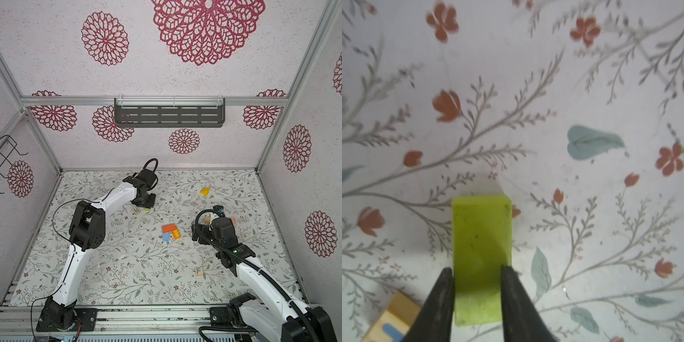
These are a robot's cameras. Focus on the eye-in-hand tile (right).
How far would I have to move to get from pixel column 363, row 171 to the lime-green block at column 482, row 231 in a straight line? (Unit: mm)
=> 72 mm
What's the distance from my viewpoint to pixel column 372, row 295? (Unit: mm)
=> 102 mm
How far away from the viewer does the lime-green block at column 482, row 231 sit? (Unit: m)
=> 0.093 m
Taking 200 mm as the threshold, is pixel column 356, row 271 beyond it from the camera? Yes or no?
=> no
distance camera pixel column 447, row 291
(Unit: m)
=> 0.073 m
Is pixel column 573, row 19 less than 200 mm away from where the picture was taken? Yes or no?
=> yes
